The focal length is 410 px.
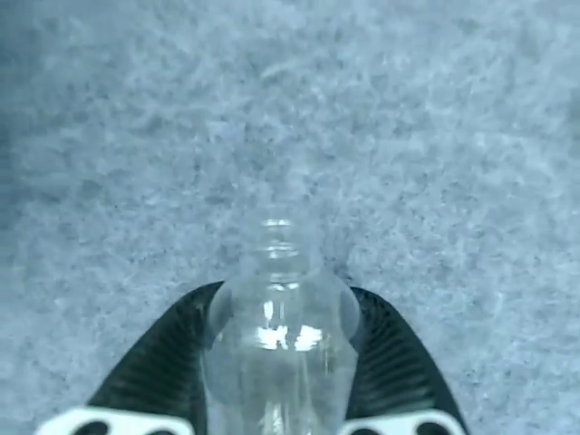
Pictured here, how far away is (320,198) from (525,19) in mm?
65

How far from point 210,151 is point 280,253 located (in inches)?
1.29

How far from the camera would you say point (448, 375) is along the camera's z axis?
129 millimetres

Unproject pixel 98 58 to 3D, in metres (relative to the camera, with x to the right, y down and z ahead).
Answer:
(-0.050, -0.039, 0.101)

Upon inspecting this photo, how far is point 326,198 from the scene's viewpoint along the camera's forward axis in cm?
11.1

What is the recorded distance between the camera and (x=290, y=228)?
0.368 ft

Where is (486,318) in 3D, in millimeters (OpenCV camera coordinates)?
(55, 30, 122)

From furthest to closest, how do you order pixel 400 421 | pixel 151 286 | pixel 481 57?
pixel 151 286 → pixel 481 57 → pixel 400 421

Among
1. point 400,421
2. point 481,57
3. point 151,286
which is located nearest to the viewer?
point 400,421

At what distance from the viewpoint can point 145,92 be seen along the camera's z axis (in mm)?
103

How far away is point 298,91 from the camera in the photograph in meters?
0.103

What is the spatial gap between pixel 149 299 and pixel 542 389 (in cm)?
12.6

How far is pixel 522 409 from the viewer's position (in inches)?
5.25

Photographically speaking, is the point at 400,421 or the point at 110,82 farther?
the point at 110,82

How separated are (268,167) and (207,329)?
4.5 cm

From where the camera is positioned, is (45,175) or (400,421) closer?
(400,421)

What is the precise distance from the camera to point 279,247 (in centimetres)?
11.1

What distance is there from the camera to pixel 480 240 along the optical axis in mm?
115

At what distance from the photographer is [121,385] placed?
7.9 centimetres

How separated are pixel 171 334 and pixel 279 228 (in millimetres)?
38

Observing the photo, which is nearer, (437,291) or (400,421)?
(400,421)

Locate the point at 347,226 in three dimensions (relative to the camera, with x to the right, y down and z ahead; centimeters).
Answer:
(1.3, 0.2, 11.4)

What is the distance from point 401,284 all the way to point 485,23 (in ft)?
0.232
